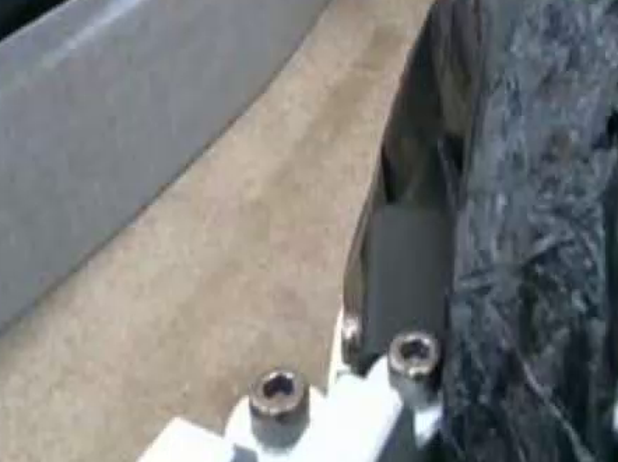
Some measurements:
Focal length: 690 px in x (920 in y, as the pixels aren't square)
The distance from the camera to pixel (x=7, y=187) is 61 centimeters.
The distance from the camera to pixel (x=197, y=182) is 76 centimeters.
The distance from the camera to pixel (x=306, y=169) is 76 centimeters.
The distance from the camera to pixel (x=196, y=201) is 74 centimeters.
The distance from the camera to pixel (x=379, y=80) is 85 centimeters.
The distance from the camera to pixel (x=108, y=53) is 64 centimeters.
